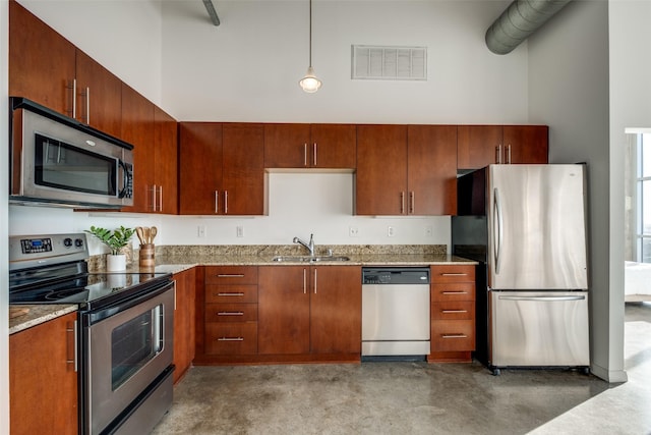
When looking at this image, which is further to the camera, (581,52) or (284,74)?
(284,74)

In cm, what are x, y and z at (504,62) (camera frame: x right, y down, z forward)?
(194, -168, 372)

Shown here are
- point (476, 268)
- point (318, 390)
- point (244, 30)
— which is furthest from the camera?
point (244, 30)

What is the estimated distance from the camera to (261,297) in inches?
117

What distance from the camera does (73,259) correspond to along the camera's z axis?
2180 mm

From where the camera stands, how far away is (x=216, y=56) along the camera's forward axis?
3588mm

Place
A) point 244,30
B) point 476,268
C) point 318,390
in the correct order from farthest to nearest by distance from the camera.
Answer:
1. point 244,30
2. point 476,268
3. point 318,390

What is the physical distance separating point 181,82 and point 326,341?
298cm

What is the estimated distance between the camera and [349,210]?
3.60 m

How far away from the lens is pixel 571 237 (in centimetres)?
278

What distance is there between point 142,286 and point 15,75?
1136 mm

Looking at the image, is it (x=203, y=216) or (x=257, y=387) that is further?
(x=203, y=216)

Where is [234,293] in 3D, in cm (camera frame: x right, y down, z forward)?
(-79, 66, 297)

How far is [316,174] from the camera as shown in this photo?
358 cm

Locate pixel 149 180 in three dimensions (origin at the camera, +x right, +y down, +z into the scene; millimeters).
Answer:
(-1361, -282, 2633)

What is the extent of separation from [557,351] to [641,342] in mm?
1561

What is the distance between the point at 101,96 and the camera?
2.05 m

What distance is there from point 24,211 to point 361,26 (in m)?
3.38

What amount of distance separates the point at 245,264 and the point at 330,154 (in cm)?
128

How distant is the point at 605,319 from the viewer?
2680 mm

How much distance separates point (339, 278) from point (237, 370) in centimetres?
116

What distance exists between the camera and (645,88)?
2.66 metres
